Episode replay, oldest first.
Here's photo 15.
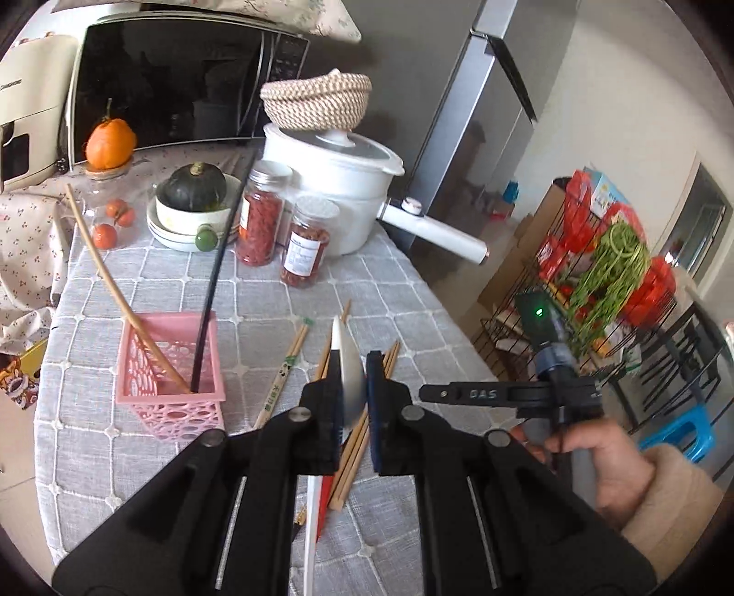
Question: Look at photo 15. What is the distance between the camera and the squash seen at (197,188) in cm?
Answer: Measured from the camera, the squash seen at (197,188) is 34.0 cm away.

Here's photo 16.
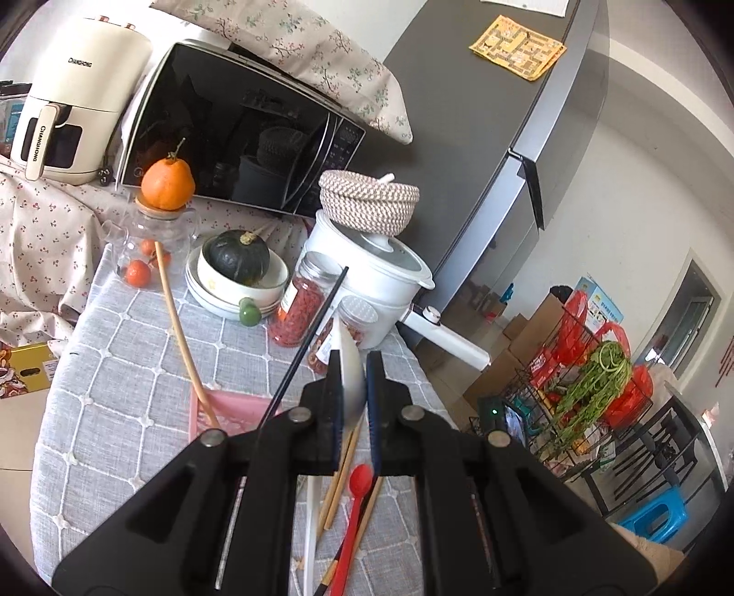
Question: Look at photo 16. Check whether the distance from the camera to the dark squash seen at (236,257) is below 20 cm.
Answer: No.

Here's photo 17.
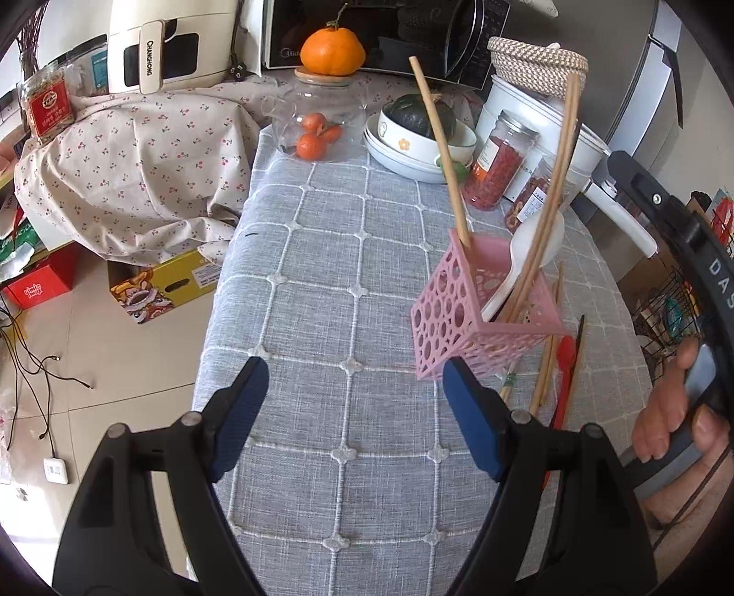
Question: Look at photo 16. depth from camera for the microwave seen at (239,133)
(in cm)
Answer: Seen from the camera, the microwave seen at (239,133) lies at a depth of 40.5 cm.

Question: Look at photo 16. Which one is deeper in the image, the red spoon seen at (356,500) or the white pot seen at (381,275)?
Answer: Of the white pot seen at (381,275) and the red spoon seen at (356,500), the one with the larger depth is the white pot.

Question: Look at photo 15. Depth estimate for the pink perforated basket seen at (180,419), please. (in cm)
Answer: Looking through the camera, the pink perforated basket seen at (180,419) is about 16.3 cm away.

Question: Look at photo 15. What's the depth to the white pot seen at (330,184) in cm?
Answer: Seen from the camera, the white pot seen at (330,184) lies at a depth of 36.7 cm.

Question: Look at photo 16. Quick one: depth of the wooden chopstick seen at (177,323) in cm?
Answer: From the lens, the wooden chopstick seen at (177,323) is about 16.4 cm away.

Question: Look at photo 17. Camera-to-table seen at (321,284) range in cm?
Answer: Looking through the camera, the table seen at (321,284) is about 25.3 cm away.

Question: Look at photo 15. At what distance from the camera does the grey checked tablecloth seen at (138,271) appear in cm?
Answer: Seen from the camera, the grey checked tablecloth seen at (138,271) lies at a depth of 30.8 cm.

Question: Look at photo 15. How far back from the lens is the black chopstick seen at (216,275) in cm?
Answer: The range from the camera to the black chopstick seen at (216,275) is 19.0 cm.

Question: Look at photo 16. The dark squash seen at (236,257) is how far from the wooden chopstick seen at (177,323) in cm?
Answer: Between the wooden chopstick seen at (177,323) and the dark squash seen at (236,257), the distance is 23.6 cm.

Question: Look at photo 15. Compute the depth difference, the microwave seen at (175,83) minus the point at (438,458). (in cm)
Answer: The microwave seen at (175,83) is farther from the camera than the point at (438,458) by 24.7 cm.

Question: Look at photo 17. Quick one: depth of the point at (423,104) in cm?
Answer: The point at (423,104) lies at roughly 32.0 cm from the camera.

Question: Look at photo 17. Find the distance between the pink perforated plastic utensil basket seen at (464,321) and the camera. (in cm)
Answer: The estimated depth of the pink perforated plastic utensil basket seen at (464,321) from the camera is 15.4 cm.

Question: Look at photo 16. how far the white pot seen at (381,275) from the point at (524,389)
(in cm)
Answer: The Euclidean distance from the white pot seen at (381,275) to the point at (524,389) measures 46.4 cm.

